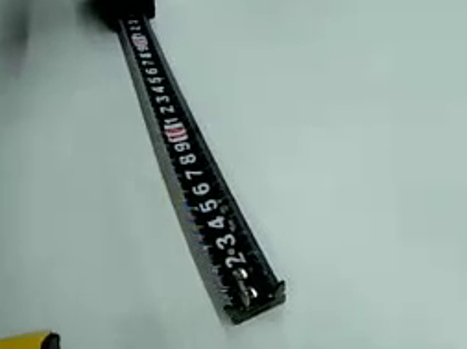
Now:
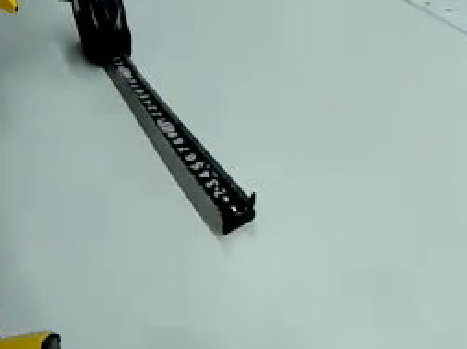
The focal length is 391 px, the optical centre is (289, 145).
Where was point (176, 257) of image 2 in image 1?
[168, 339]
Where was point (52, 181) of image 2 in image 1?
[30, 196]
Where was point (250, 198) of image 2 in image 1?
[281, 269]
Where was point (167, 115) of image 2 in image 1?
[183, 111]
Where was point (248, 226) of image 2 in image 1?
[275, 306]
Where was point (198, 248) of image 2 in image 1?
[199, 331]
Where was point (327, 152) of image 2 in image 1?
[409, 189]
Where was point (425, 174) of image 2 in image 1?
out of view
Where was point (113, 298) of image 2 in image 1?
out of view
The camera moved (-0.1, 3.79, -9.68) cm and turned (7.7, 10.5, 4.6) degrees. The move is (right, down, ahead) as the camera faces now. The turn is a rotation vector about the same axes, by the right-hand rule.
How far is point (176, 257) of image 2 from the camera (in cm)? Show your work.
Match in image 1: (168, 339)
Lens distortion: too large to triangulate
Depth by eye ~ 21.7 cm
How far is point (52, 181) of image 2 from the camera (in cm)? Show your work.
Match in image 1: (30, 196)
Lens distortion: too large to triangulate
Depth by eye ~ 24.5 cm
